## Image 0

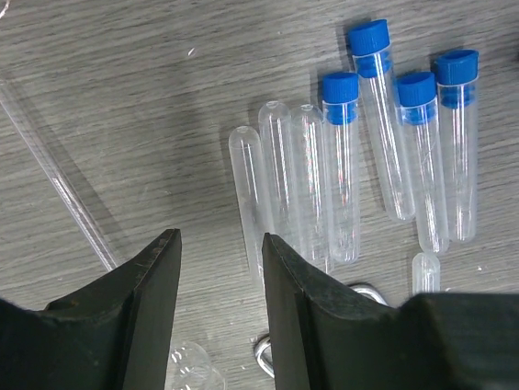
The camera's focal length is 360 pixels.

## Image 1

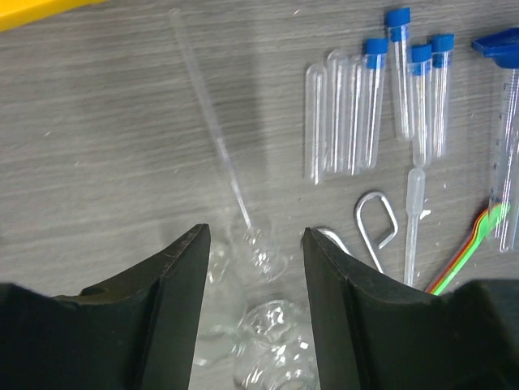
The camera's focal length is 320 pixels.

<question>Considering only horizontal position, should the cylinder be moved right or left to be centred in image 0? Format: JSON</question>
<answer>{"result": "left"}</answer>
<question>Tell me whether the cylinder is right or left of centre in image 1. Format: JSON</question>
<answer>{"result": "right"}</answer>
